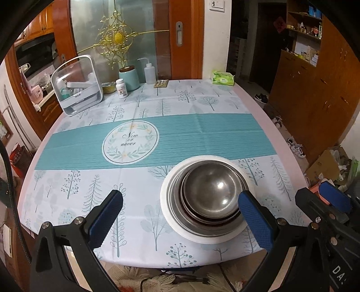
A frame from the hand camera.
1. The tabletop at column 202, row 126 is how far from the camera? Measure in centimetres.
48.2
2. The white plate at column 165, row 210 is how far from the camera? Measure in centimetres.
28.0
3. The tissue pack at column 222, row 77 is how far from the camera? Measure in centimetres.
70.6
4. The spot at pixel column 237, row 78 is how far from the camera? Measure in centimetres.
267.8
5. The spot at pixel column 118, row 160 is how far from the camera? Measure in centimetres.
39.3
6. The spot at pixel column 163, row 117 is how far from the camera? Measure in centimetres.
51.9
